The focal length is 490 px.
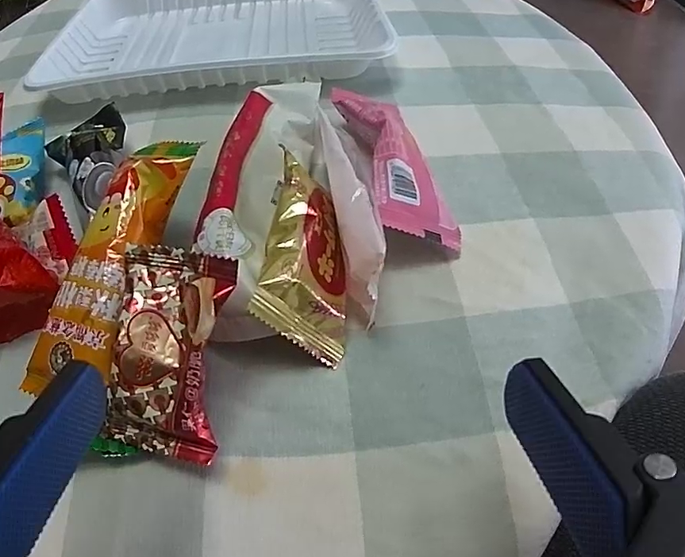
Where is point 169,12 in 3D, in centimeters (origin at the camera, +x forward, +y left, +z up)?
(39.3, 16.4, 25.2)

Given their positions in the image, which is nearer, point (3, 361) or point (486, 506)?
point (486, 506)

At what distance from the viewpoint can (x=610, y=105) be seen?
0.303 m

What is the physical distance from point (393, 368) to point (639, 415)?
100 mm

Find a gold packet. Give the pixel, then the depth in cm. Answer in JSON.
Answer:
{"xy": [305, 265], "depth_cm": 17.5}

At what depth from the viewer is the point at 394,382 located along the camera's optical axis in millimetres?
182

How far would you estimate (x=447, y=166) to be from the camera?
0.843ft

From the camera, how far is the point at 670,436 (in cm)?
14.0

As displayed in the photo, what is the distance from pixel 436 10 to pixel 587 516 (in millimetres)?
425

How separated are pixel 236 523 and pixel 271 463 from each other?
0.025 meters

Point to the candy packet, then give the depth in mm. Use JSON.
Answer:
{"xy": [159, 355], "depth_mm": 148}

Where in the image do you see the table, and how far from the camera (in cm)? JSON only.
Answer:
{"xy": [501, 229], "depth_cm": 22.9}

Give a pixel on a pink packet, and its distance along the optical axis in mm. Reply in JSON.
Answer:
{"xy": [400, 168], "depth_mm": 216}

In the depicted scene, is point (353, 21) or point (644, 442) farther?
point (353, 21)

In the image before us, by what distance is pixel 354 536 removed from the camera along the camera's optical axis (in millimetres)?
146

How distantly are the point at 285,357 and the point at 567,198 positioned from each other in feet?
0.562

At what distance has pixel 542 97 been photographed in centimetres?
30.3

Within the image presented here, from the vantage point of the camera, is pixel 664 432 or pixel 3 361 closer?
pixel 664 432

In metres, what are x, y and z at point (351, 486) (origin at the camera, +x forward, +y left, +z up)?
(0.158, -0.004, -0.072)

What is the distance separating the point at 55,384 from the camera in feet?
0.281

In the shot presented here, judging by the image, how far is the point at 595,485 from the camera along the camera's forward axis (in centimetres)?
6.9
